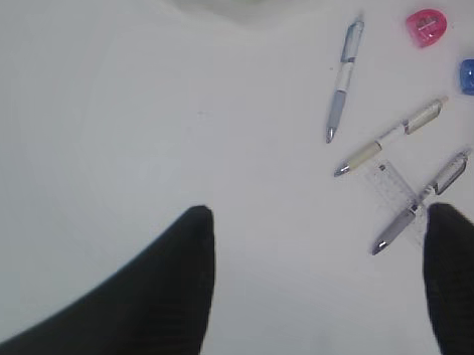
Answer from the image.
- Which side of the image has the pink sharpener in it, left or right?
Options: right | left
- right
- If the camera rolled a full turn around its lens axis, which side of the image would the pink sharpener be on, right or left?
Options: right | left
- right
